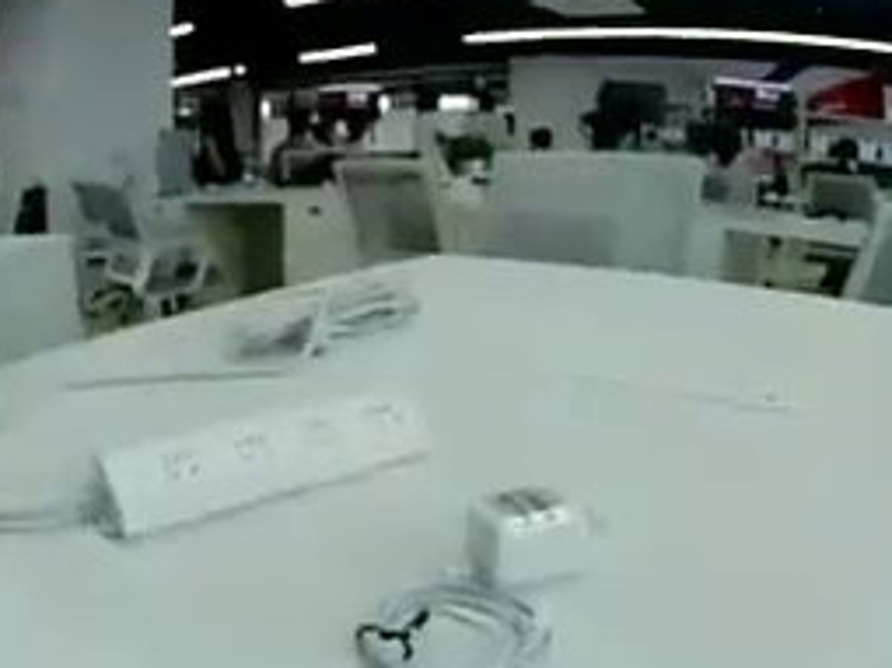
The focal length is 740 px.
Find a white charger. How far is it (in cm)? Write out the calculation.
Position in the image: (529, 533)
Edges: (466, 540), (589, 540)
Apparent size = 589 − 466 = 123 px
Physical size ≈ 5.6 cm
Depth = focal length × physical size ÷ apparent size = 740 × 5.6 ÷ 123 = 33.7 cm
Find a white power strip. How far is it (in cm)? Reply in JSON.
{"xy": [173, 480], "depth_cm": 37.7}
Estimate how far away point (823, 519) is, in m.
0.398
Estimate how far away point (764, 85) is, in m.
5.087
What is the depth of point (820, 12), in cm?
458.6
